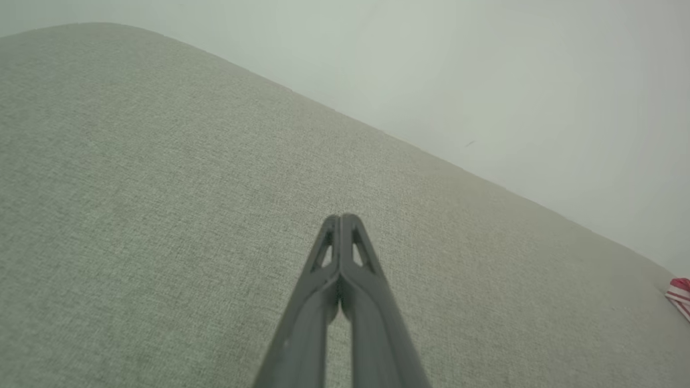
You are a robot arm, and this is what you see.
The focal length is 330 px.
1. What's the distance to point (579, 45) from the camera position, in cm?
53.0 centimetres.
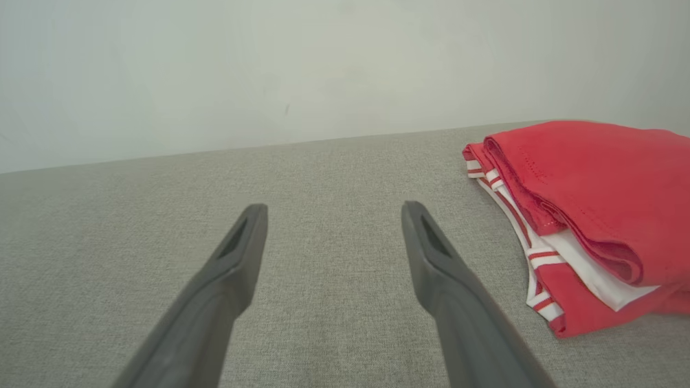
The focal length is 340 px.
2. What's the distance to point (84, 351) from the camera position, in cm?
20.5 centimetres.
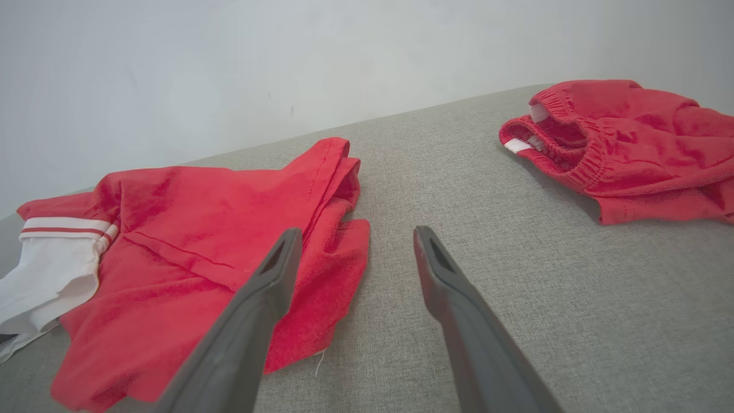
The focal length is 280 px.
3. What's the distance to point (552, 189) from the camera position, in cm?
21.1 centimetres.
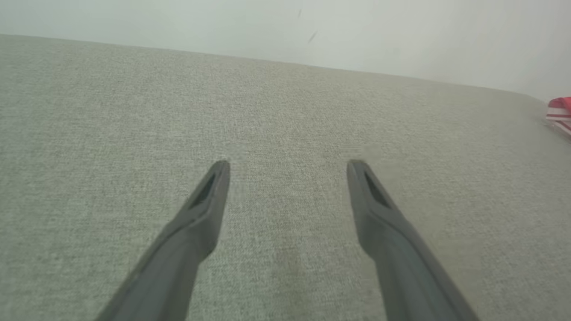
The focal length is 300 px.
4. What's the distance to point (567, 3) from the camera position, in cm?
59.5 centimetres.
